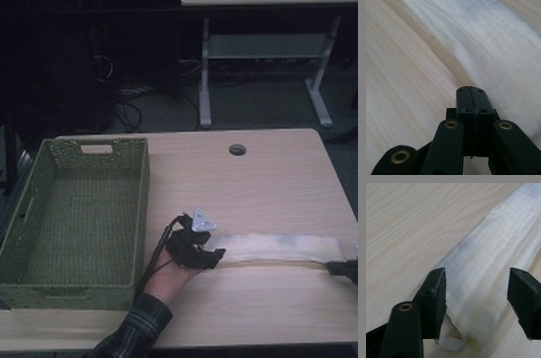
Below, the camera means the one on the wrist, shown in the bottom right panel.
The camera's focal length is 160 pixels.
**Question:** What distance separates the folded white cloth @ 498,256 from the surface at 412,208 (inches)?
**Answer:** 4.7 inches

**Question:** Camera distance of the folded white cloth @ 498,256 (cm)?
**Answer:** 16.3 centimetres

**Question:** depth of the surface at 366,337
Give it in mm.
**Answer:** 63 millimetres

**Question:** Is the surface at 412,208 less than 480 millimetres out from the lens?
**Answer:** yes

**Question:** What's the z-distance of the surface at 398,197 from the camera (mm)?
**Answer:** 206 millimetres

